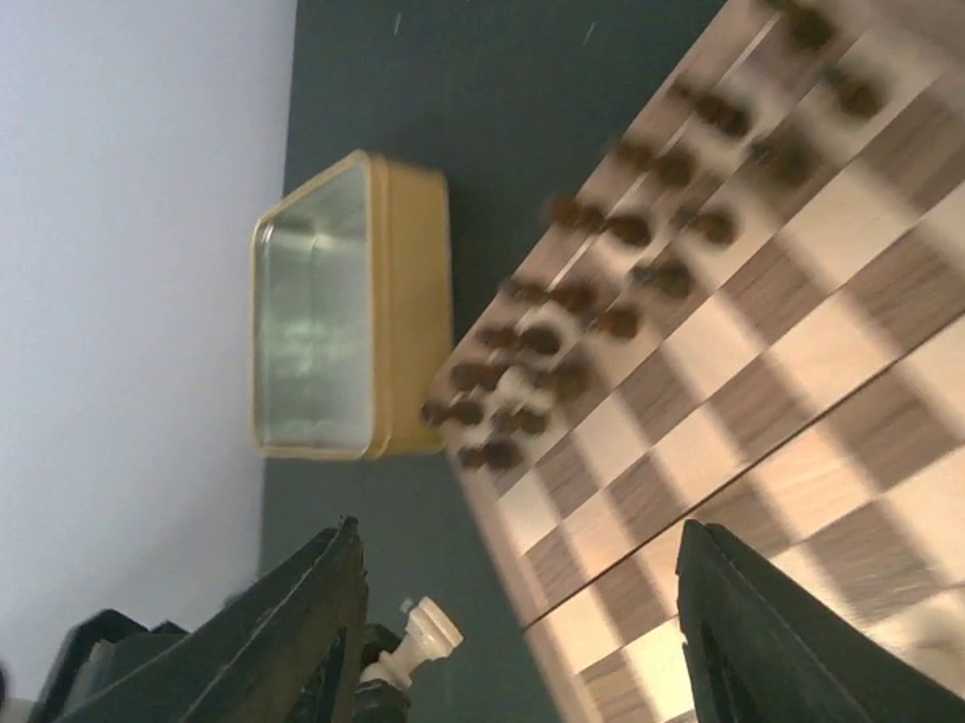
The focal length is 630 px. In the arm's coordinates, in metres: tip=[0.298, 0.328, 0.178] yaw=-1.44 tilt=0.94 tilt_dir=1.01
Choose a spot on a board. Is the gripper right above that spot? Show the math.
Board: pixel (819, 405)
Spot straight below the gripper: (860, 474)
Offset right in the image ≈ -0.011 m
Offset up in the image ≈ 0.022 m
Image right, in the arm's axes = (cos(yaw), sin(yaw)) = (cos(-1.44), sin(-1.44)) = (0.130, -0.991)
Image up, in the arm's axes = (-sin(yaw), cos(yaw)) = (0.991, 0.130)
Move = offset right × image right + offset up × image up = -0.011 × (0.130, -0.991) + 0.022 × (0.991, 0.130) = (0.020, 0.014) m
New position = tip + move = (0.298, 0.328) + (0.020, 0.014) = (0.318, 0.342) m
Distance to move = √(0.020² + 0.014²) = 0.024 m
Lined up (within 0.02 m)? 0.024 ≥ 0.02, so no
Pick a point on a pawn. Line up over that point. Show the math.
Pawn: pixel (465, 411)
Spot straight below the gripper: (860, 474)
Offset right in the image ≈ -0.183 m
Offset up in the image ≈ 0.018 m
Image right, in the arm's axes = (cos(yaw), sin(yaw)) = (cos(-1.44), sin(-1.44)) = (0.130, -0.991)
Image up, in the arm's axes = (-sin(yaw), cos(yaw)) = (0.991, 0.130)
Move = offset right × image right + offset up × image up = -0.183 × (0.130, -0.991) + 0.018 × (0.991, 0.130) = (-0.006, 0.184) m
New position = tip + move = (0.298, 0.328) + (-0.006, 0.184) = (0.292, 0.512) m
Distance to move = √((-0.006)² + 0.184²) = 0.184 m
Lined up before the move (within 0.02 m)? 0.184 ≥ 0.02, so no
